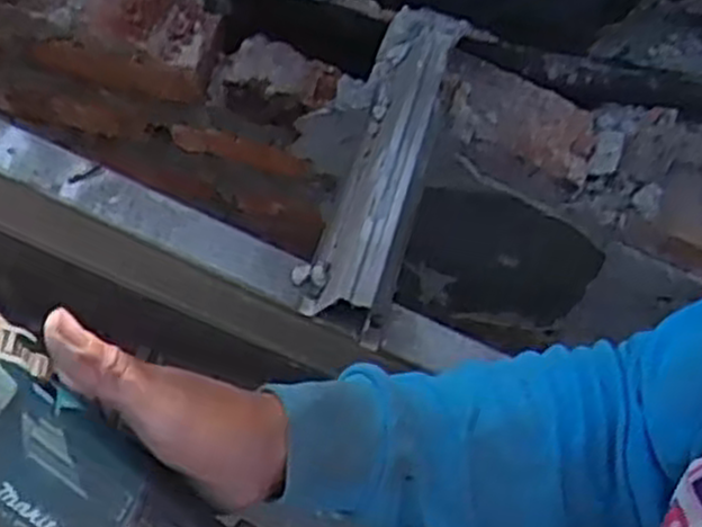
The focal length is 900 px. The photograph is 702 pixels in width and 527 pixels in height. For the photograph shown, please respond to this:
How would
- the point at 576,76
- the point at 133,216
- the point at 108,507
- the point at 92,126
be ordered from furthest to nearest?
the point at 92,126 → the point at 576,76 → the point at 133,216 → the point at 108,507

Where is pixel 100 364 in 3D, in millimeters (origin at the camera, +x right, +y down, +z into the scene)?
(-97, 39, 341)

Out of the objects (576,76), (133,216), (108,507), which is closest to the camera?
(108,507)

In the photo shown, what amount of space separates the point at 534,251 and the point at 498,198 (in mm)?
79

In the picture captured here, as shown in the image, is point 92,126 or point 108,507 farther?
point 92,126

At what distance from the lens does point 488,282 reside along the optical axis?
3.119 feet

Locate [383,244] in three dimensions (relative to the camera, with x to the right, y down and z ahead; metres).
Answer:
(0.023, -0.013, 0.637)

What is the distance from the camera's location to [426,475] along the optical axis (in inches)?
17.32

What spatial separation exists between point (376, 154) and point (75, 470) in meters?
0.40

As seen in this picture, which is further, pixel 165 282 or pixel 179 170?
pixel 179 170

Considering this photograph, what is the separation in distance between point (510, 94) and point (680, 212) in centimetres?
19.2

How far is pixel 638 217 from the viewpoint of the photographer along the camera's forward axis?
2.730 feet

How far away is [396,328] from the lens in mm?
639

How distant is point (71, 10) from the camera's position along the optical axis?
815mm

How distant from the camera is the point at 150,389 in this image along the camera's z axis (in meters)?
0.35

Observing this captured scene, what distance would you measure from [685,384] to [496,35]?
0.48 metres

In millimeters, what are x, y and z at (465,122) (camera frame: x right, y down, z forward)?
(98, -122, 783)

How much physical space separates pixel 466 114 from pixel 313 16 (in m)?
0.18

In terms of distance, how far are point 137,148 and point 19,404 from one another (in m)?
0.63

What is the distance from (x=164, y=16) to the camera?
841 mm

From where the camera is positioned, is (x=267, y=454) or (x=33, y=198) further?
(x=33, y=198)

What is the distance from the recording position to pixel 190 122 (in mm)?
880

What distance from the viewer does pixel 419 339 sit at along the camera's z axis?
2.107 ft
